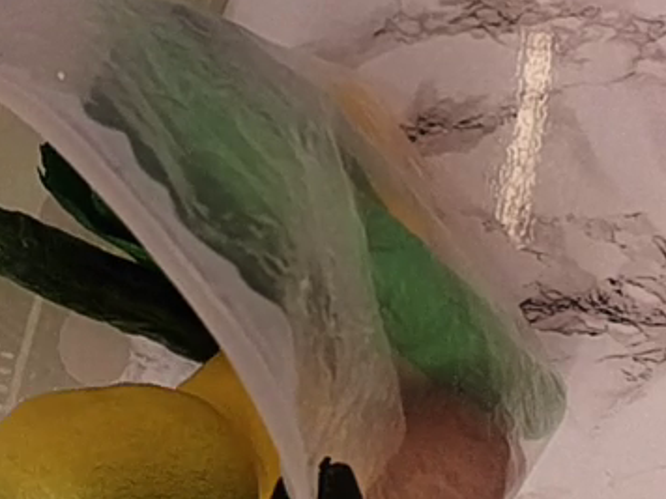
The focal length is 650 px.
Q1. I'm trying to figure out if point 339,14 or point 646,4 is closer to the camera. Which? Tell me briefly.
A1. Point 646,4 is nearer the lens.

Q2. So how far away from us is point 565,105 in this picture? Tell me briefly.
A2. Roughly 11.7 inches from the viewpoint.

Q3. Determine whether point 463,113 is located at a distance greater than 5 inches from the camera.
A3. Yep.

Q4. What's the range from the camera to point 567,32? Tell me briefly.
A4. Estimated at 11.6 inches.

